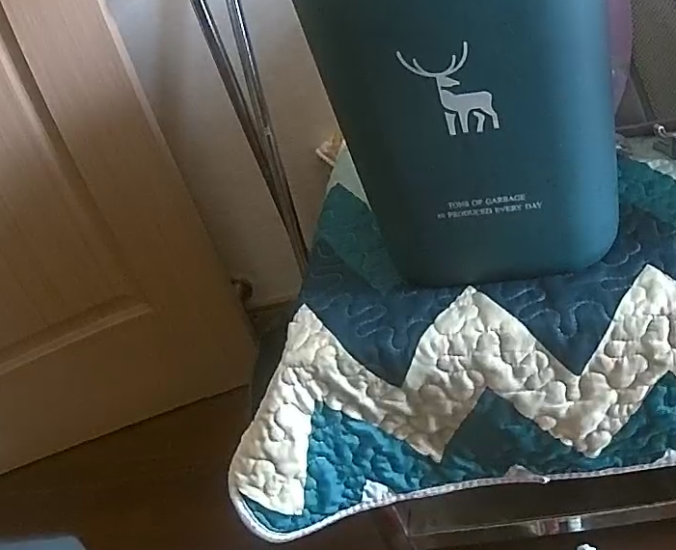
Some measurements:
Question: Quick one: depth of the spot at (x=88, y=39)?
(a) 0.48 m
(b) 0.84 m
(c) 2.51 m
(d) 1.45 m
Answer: b

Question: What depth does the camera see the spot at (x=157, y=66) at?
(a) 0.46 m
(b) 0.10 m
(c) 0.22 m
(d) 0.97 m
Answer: d

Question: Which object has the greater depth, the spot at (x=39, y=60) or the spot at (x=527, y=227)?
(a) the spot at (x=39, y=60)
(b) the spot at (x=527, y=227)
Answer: a

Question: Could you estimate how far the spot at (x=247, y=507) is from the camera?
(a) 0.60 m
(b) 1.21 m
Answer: a

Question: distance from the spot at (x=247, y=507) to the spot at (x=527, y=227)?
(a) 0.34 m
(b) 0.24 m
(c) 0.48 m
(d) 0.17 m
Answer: a

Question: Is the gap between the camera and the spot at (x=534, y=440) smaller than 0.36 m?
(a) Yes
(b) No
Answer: b

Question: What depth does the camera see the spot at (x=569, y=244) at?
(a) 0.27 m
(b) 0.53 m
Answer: b

